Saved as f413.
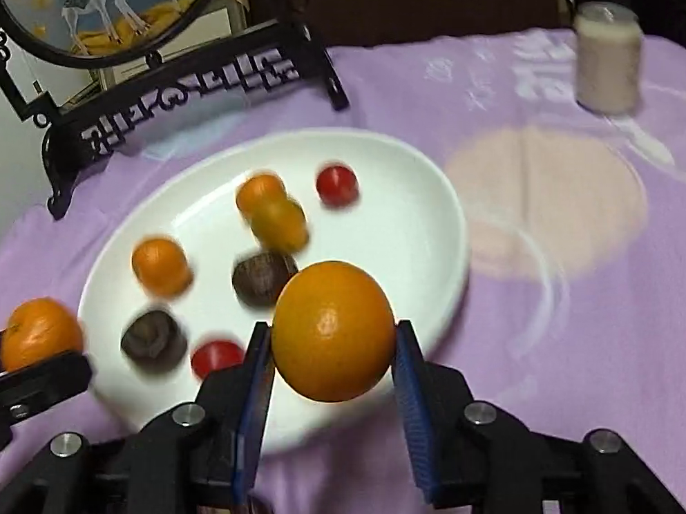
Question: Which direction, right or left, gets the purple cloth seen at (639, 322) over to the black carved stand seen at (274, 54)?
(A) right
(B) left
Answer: (B)

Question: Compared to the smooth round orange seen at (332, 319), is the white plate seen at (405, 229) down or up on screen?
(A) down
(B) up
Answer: (B)

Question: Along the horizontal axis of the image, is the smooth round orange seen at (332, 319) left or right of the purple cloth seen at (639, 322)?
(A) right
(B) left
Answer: (B)

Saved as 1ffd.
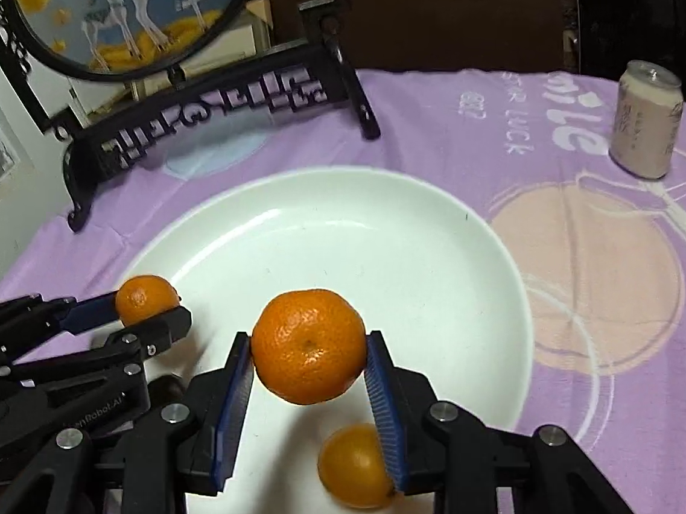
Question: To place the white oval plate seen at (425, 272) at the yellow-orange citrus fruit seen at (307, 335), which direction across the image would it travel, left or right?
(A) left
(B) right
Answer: (A)

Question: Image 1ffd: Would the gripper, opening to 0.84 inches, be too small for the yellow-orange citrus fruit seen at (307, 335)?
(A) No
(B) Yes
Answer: (B)

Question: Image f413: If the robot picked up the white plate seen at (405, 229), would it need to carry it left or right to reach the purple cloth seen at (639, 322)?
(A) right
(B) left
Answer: (A)

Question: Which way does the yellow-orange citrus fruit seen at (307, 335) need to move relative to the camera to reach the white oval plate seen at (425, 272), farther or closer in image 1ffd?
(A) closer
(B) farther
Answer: (B)

